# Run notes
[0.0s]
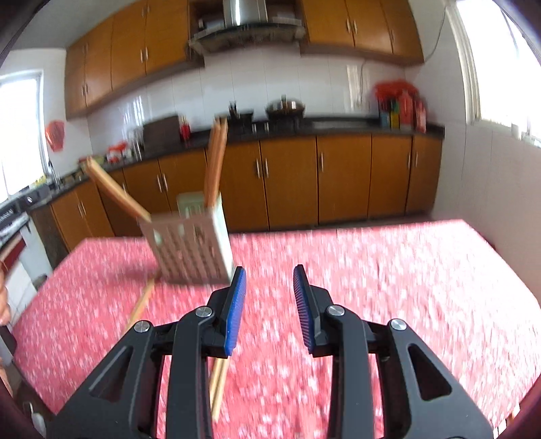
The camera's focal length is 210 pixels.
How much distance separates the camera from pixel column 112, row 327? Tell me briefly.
Around 250 millimeters.

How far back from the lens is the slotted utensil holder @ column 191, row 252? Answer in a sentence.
It's 305 millimeters away.

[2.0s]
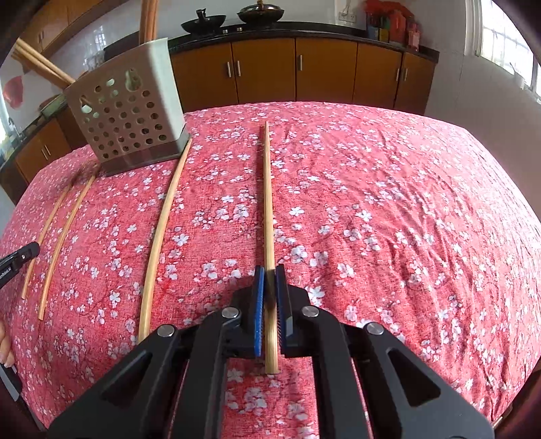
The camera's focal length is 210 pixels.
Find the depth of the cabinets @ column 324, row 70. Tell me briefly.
1059 millimeters from the camera.

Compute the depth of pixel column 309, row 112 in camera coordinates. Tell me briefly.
Estimated at 287 millimeters.

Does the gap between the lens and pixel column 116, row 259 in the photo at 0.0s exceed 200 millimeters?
Yes

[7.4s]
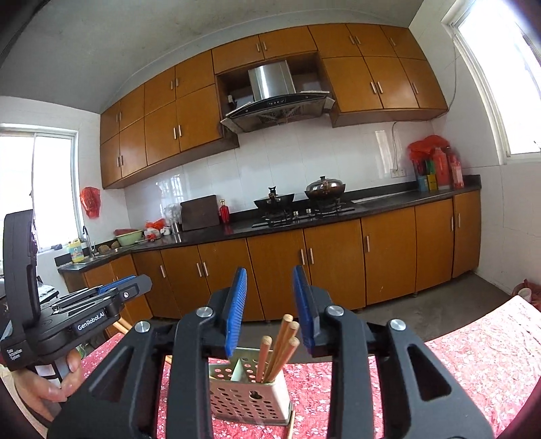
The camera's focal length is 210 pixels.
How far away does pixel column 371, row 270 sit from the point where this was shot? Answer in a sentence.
Its depth is about 1278 millimeters.

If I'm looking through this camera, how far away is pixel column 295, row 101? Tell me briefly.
1340 millimeters.

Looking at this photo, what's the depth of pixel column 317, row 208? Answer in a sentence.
That's 1511 millimeters.

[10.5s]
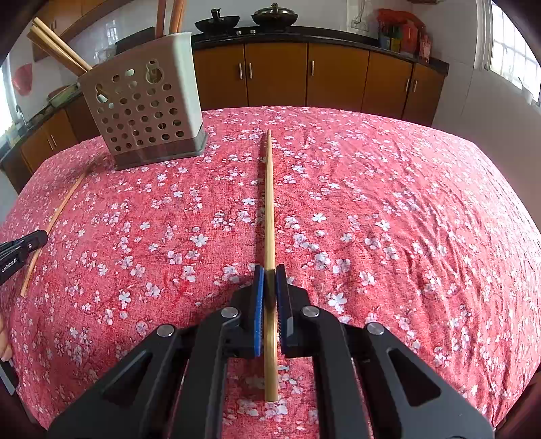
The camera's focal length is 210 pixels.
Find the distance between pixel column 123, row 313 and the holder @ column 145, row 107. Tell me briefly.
Approximately 194 millimeters.

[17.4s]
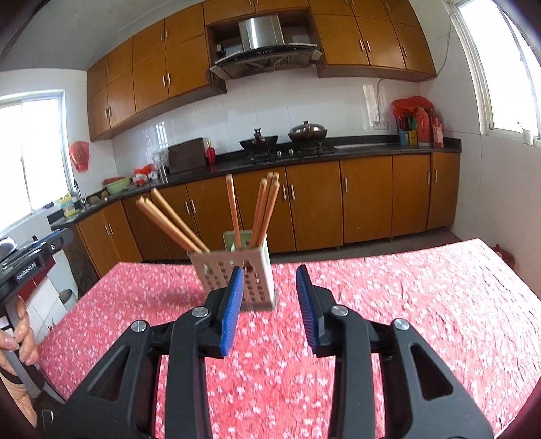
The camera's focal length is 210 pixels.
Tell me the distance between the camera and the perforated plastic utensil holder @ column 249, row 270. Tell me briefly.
Estimated at 337 millimeters.

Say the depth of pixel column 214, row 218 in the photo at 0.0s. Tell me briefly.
277 millimeters, roughly.

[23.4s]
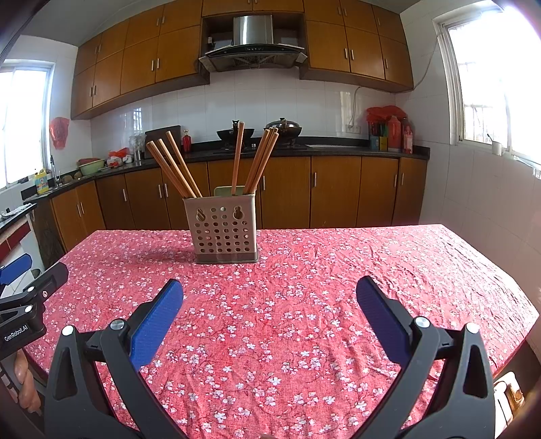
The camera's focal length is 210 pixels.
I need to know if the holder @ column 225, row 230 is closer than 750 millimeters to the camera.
Yes

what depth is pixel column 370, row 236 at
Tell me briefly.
503 millimeters, roughly.

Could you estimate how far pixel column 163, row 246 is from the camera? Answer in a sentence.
The depth is 478 millimeters.

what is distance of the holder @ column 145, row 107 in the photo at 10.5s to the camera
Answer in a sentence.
It's 168 millimeters away.

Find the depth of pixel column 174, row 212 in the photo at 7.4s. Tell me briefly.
About 1957 millimeters from the camera.

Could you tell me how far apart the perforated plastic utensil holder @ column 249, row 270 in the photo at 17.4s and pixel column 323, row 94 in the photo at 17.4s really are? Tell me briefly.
~1884 millimeters

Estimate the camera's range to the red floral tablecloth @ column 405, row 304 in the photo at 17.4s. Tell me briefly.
Somewhere near 306 millimeters.

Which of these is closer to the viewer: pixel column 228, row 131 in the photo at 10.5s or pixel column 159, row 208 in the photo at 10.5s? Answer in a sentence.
Pixel column 159, row 208 in the photo at 10.5s is closest.

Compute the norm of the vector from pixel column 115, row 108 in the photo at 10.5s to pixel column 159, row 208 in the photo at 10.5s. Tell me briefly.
roughly 132 millimeters

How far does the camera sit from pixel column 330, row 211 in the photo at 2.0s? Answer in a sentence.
The camera is 161 millimeters from pixel column 330, row 211 in the photo at 2.0s.

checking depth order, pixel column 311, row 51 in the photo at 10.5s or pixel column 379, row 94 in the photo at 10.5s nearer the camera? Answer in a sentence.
It's pixel column 311, row 51 in the photo at 10.5s.

